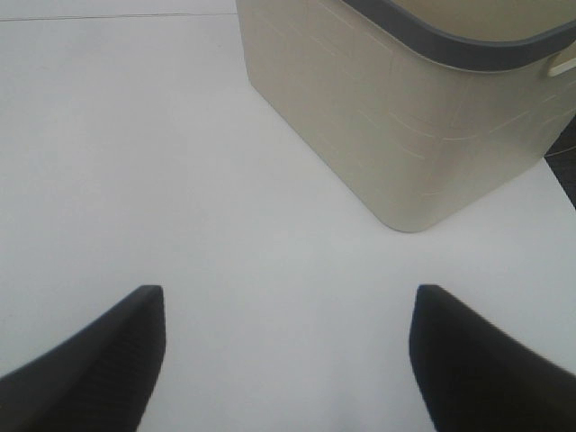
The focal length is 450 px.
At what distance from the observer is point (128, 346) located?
95mm

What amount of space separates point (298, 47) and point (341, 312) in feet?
0.779

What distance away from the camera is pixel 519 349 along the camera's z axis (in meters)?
0.086

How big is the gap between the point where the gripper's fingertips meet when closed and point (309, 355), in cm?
24.9

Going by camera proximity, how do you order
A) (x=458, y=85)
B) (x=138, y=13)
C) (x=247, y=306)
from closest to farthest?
(x=458, y=85)
(x=247, y=306)
(x=138, y=13)

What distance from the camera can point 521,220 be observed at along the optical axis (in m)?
0.435

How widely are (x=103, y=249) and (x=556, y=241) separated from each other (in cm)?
41.6

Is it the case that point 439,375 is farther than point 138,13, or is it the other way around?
point 138,13

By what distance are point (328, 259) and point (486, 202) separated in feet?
0.568

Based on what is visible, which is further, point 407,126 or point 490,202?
point 490,202

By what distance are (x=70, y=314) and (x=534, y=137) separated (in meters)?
0.429

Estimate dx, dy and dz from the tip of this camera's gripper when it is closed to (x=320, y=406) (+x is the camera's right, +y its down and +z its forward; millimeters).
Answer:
(24, 118, 208)

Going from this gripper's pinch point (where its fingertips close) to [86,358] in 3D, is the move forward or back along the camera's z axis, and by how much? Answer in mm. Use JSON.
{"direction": "back", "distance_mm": 40}

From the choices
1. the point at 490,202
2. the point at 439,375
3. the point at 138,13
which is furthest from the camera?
the point at 138,13

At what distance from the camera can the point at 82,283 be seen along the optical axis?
39.2 cm

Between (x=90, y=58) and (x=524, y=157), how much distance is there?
20.89 inches

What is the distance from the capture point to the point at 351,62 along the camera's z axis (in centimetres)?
34.7

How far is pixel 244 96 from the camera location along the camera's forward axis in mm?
549

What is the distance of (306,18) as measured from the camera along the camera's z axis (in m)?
0.377

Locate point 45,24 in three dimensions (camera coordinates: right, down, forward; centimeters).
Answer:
(-34.4, -24.9, 64.6)

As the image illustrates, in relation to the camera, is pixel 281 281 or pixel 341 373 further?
pixel 281 281

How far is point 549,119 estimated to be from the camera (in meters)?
0.398

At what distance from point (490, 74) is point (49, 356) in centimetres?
27.7

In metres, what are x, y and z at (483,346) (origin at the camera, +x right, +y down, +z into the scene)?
(0.037, 0.028, 0.086)

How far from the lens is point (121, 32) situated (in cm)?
63.4

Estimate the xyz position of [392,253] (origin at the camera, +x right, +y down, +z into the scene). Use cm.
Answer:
(9.5, 4.8, 41.1)

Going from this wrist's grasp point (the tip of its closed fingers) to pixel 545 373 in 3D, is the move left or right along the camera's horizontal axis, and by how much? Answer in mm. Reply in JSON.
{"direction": "right", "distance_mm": 43}
